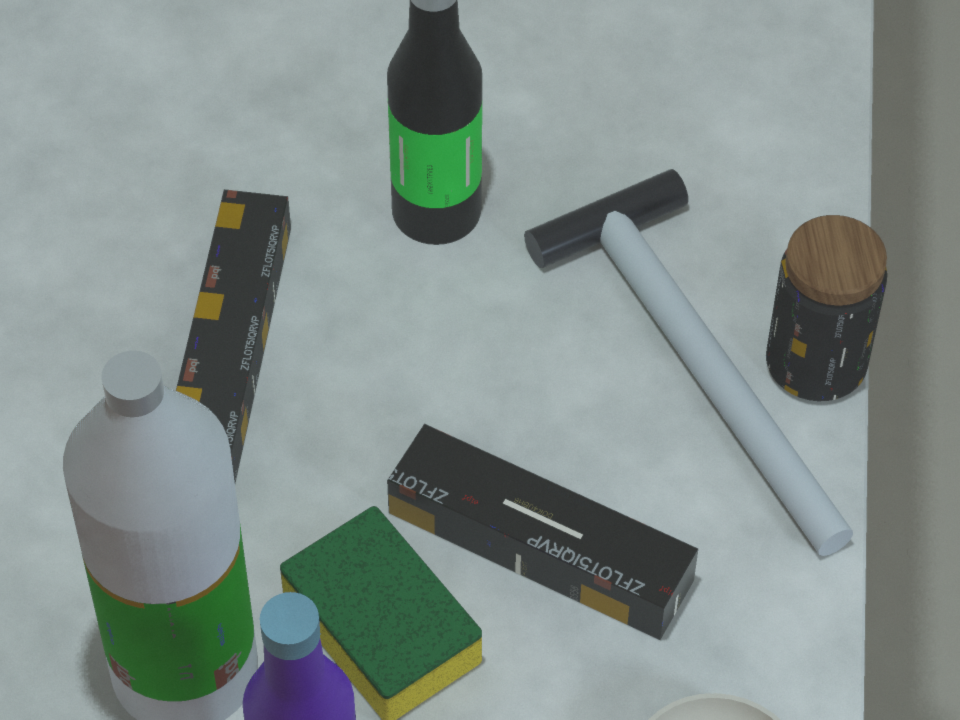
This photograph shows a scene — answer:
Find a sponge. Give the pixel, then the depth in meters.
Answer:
(384,614), 1.587 meters

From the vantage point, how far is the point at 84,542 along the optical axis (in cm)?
143.9

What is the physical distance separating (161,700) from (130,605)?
109mm

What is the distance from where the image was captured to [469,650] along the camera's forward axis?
1.586 metres

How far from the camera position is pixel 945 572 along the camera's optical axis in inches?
103.32

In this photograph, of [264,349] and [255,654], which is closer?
[255,654]

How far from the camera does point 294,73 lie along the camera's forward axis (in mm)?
1871

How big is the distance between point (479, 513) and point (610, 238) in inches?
9.39

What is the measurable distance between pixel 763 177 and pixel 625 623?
358 mm

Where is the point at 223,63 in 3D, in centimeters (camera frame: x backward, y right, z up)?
(-187.6, -17.8, 20.6)

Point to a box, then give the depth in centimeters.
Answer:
(236,309), 171.3 centimeters

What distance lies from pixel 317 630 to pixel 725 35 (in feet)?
2.257

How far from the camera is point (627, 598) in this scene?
1.601m

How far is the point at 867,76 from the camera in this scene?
187.2cm

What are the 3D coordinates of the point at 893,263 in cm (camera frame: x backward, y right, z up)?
(-283.5, 43.5, 10.1)

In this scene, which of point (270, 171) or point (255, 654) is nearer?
point (255, 654)

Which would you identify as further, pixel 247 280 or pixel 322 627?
pixel 247 280

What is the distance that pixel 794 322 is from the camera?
165.7 cm

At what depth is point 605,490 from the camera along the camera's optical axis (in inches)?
66.18
